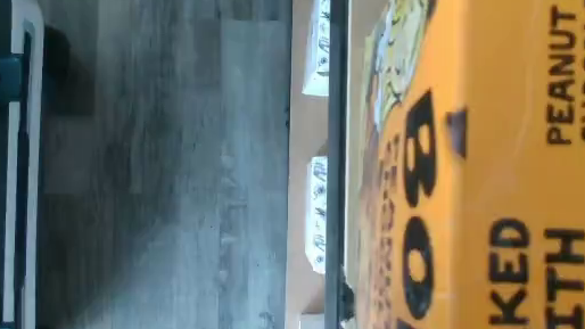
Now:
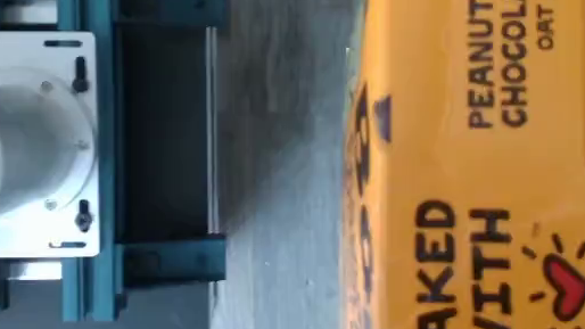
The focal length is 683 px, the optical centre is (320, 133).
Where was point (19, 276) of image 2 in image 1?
out of view
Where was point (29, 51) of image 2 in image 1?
out of view
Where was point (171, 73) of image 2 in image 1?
out of view
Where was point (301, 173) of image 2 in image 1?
[164, 258]
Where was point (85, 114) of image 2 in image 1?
out of view
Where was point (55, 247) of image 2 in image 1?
out of view
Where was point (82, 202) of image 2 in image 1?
out of view
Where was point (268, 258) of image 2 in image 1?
out of view
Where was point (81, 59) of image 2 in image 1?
out of view
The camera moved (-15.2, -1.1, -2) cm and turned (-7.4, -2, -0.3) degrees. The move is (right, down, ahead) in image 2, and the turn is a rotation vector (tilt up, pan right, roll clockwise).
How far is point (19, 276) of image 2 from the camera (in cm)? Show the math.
In image 1: out of view, so can't triangulate
Depth: about 64.4 cm
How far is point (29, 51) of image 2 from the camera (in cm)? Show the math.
In image 1: out of view, so can't triangulate
Depth: about 56.6 cm
